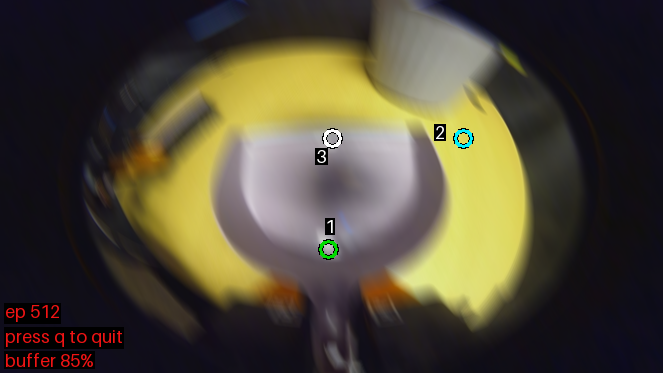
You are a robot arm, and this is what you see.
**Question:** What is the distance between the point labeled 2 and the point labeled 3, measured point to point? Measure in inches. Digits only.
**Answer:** 10.2

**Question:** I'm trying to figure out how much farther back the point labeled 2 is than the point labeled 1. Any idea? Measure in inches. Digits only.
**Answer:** 3.3

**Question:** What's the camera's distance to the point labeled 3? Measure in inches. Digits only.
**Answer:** 6.2

